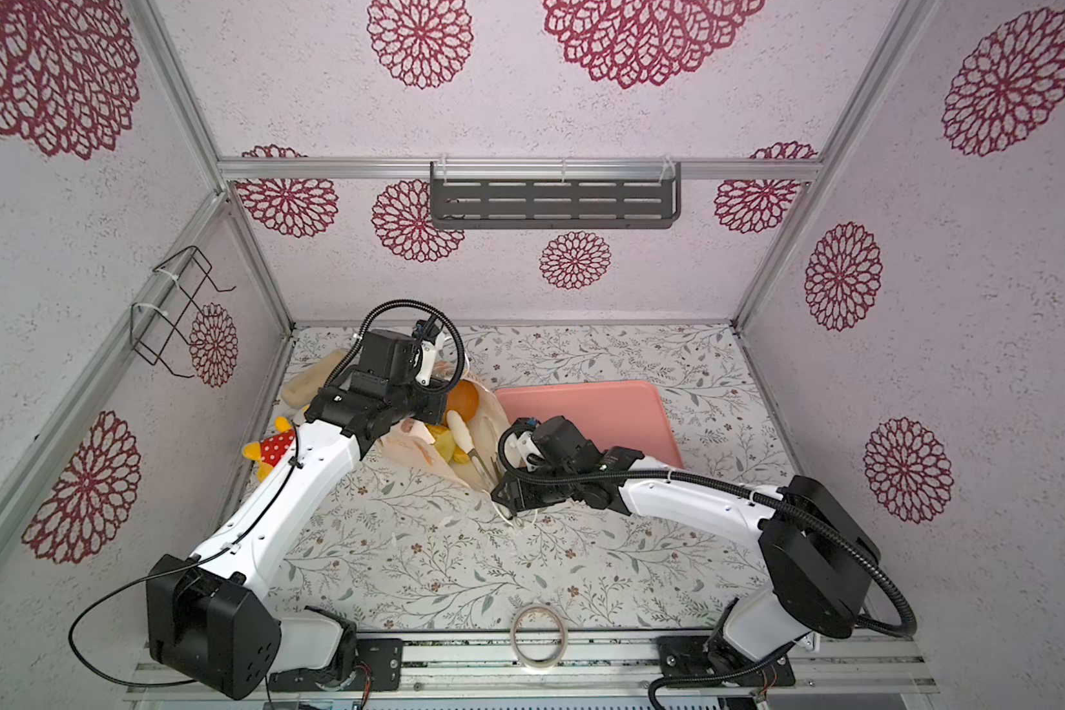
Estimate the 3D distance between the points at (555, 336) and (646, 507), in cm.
67.8
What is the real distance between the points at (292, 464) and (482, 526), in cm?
49.8
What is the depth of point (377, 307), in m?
0.604
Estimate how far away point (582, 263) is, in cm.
115.9
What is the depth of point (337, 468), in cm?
52.3
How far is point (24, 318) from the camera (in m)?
0.576
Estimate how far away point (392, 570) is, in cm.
85.4
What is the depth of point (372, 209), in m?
1.038
